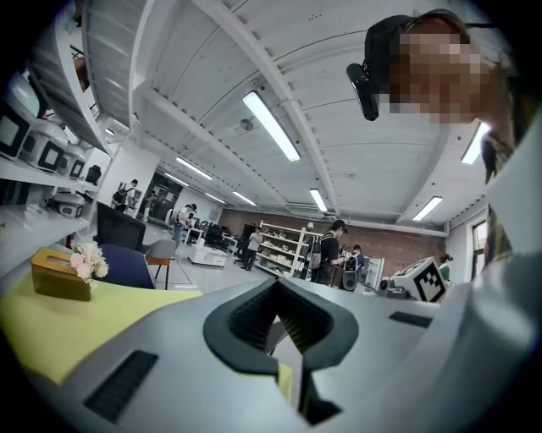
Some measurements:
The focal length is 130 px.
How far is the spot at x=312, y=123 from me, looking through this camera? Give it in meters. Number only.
1.629
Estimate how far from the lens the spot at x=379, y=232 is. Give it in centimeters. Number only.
348.7
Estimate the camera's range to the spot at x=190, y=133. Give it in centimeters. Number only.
244.6
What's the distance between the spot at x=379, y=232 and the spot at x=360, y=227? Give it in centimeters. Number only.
68.6
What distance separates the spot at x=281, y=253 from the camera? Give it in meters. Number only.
4.726
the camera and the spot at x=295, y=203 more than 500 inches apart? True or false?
false
